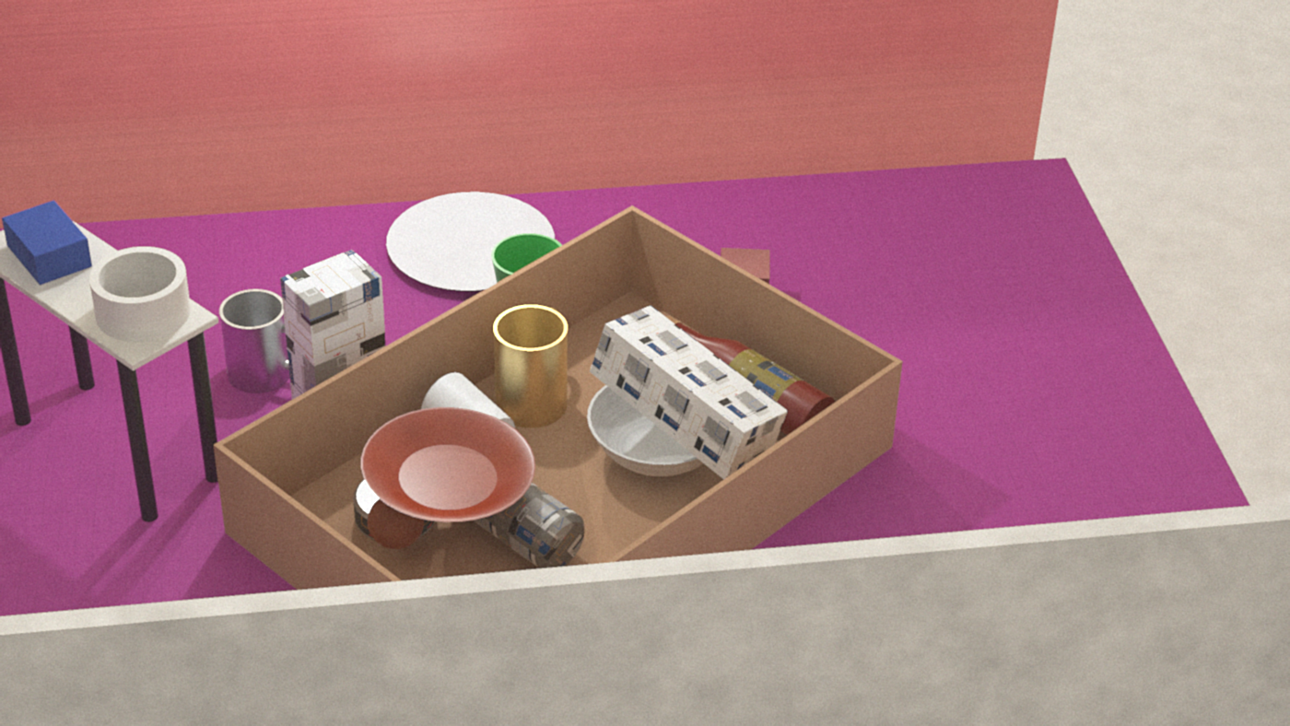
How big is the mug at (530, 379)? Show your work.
True span ≈ 13.4 cm
Edges: (530, 305), (530, 427)
Span in the image = 427 − 305 = 122 px
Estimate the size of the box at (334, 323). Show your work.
True span ≈ 12.2 cm
Edges: (328, 259), (339, 372)
Span in the image = √((339 − 328)² + (372 − 259)²) = 114 px
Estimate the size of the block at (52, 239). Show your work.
True span ≈ 7.2 cm
Edges: (13, 254), (80, 230)
Span in the image = √((80 − 13)² + (254 − 230)²) = 71 px
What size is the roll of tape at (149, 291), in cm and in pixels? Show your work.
True span ≈ 9.1 cm
Edges: (93, 301), (187, 286)
Span in the image = √((187 − 93)² + (301 − 286)²) = 95 px
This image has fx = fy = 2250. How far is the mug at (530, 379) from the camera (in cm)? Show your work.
Depth = focal length × true span / span in the image = 2250 × 13.4 / 122 = 247.1 cm
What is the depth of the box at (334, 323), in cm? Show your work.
Depth = focal length × true span / span in the image = 2250 × 12.2 / 114 = 240.8 cm
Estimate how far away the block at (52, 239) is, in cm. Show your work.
Depth = focal length × true span / span in the image = 2250 × 7.2 / 71 = 228.2 cm
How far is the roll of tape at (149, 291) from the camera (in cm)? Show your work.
Depth = focal length × true span / span in the image = 2250 × 9.1 / 95 = 215.5 cm
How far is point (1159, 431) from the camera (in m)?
2.482
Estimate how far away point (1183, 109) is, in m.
4.741
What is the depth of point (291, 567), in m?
2.246
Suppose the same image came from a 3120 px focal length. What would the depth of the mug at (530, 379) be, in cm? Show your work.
Depth = focal length × true span / span in the image = 3120 × 13.4 / 122 = 342.7 cm
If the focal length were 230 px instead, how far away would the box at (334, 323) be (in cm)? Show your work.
Depth = focal length × true span / span in the image = 230 × 12.2 / 114 = 24.6 cm
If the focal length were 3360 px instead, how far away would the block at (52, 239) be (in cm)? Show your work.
Depth = focal length × true span / span in the image = 3360 × 7.2 / 71 = 340.7 cm
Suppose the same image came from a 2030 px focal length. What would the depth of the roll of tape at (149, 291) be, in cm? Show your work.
Depth = focal length × true span / span in the image = 2030 × 9.1 / 95 = 194.5 cm
